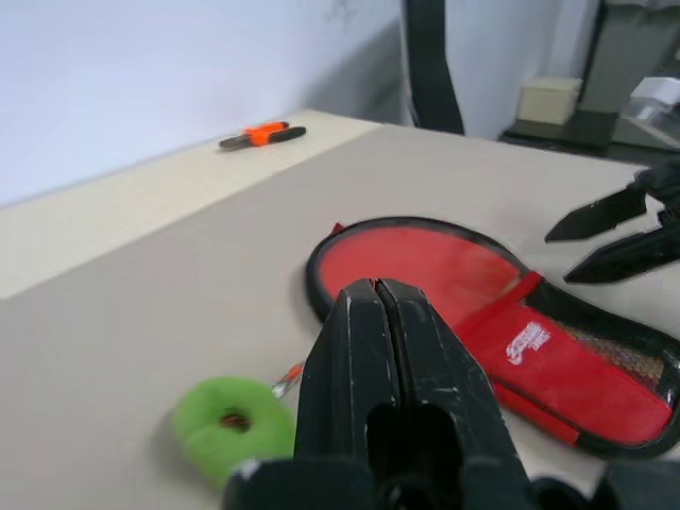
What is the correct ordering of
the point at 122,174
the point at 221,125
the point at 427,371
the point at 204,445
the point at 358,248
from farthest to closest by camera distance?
the point at 221,125
the point at 122,174
the point at 358,248
the point at 204,445
the point at 427,371

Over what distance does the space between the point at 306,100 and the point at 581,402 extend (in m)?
0.82

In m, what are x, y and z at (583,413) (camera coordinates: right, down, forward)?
(0.130, 0.082, 0.218)

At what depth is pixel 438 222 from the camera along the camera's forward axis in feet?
1.35

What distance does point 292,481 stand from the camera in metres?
0.05

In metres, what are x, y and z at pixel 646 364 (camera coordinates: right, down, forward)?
(0.189, 0.065, 0.251)

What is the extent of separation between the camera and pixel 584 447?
20.9 centimetres

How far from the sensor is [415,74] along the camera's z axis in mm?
843

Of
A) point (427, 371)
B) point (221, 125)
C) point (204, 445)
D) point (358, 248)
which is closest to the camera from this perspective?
point (427, 371)

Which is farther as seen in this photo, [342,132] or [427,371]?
[342,132]

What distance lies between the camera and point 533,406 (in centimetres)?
22.5

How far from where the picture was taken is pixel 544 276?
0.35 metres

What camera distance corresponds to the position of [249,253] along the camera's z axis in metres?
0.39

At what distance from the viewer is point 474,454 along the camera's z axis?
0.06 meters

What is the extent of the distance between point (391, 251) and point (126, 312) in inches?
8.76

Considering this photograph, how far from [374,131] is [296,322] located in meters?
0.53

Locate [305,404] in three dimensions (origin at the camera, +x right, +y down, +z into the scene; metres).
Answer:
(-0.005, 0.024, 0.068)

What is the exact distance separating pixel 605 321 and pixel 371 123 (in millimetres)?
605

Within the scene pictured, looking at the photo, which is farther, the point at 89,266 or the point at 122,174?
the point at 122,174

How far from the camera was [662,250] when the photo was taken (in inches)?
9.67

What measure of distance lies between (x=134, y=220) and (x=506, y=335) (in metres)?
0.39

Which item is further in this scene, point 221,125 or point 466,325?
point 221,125

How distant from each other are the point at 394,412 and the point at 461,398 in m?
0.01
